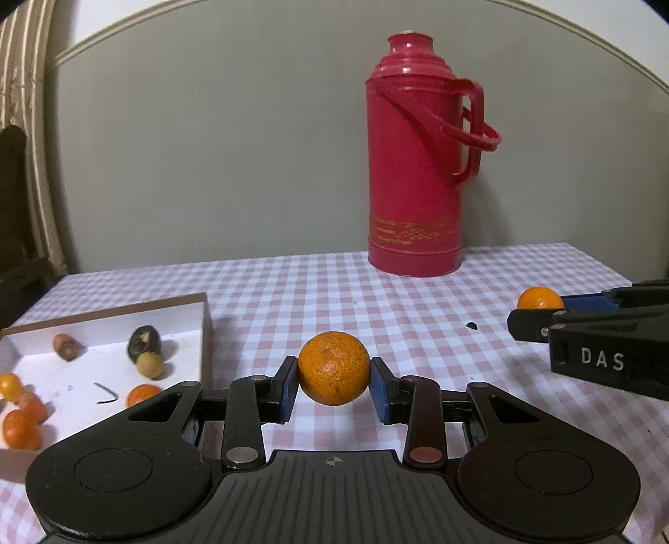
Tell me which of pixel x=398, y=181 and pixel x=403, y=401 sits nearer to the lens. Pixel x=403, y=401.
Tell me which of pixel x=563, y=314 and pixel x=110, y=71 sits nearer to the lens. Pixel x=563, y=314.
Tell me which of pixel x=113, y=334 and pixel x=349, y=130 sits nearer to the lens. Pixel x=113, y=334.
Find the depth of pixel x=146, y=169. 50.3 cm.
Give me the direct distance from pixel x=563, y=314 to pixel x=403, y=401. 9.3 cm.
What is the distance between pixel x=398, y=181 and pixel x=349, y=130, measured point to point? 17.3 cm.
